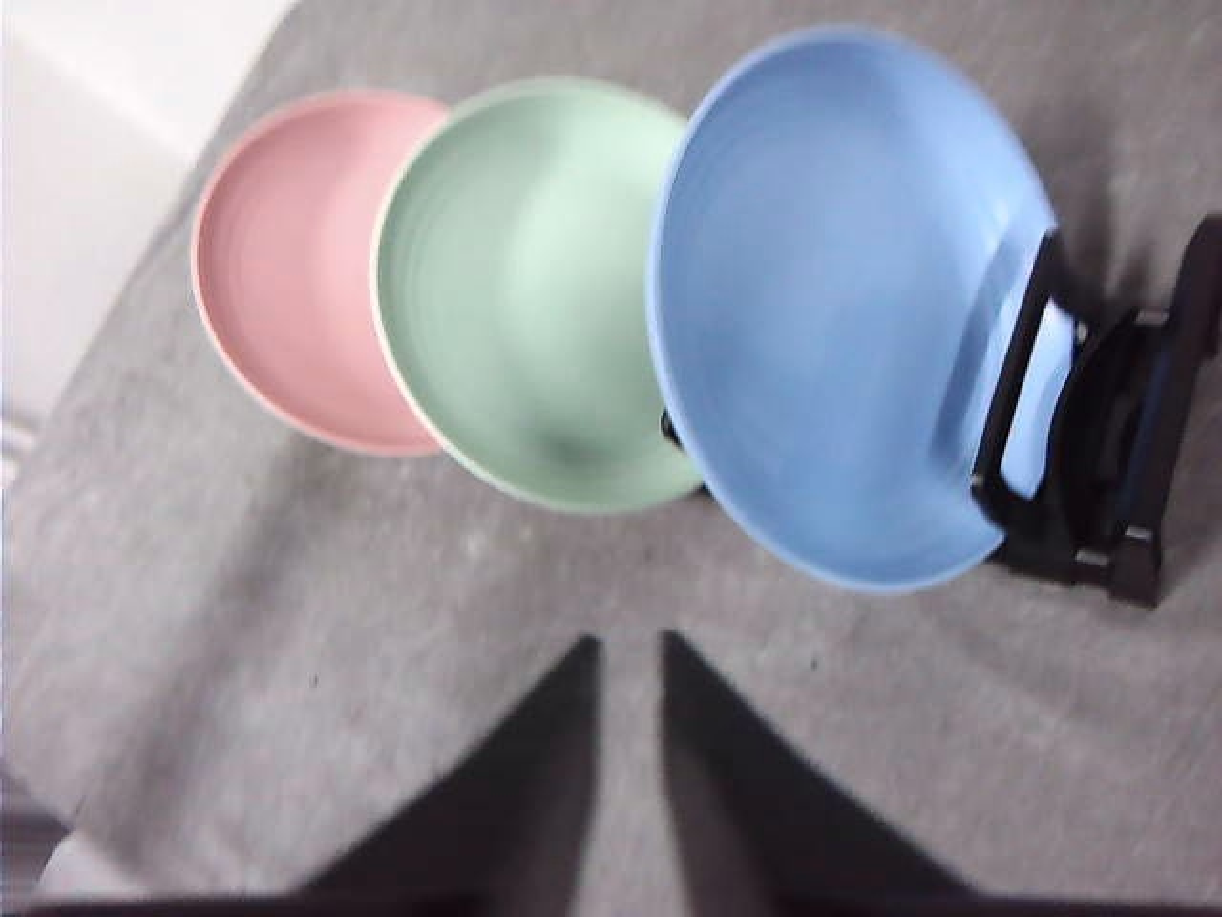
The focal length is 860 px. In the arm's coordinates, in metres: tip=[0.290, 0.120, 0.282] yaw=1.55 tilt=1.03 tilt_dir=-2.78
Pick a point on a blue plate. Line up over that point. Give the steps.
Blue plate: pixel (841, 306)
Where the gripper would land: (995, 859)
Error right in the picture ~ 0.001 m
Error up in the picture ~ 0.185 m
Picture right, in the arm's axes = (cos(yaw), sin(yaw)) = (cos(1.55), sin(1.55)) = (0.021, 1.000)
Picture up, in the arm's axes = (-sin(yaw), cos(yaw)) = (-1.000, 0.021)
Move = error right * picture right + error up * picture up = 0.001 * (0.021, 1.000) + 0.185 * (-1.000, 0.021) = (-0.185, 0.005) m
Goal = tip + move = (0.290, 0.120) + (-0.185, 0.005) = (0.105, 0.125) m
Distance to move = sqrt((-0.185)**2 + 0.005**2) = 0.185 m
Lined up before the move (within 0.02 m)? 0.185 >= 0.02, so no
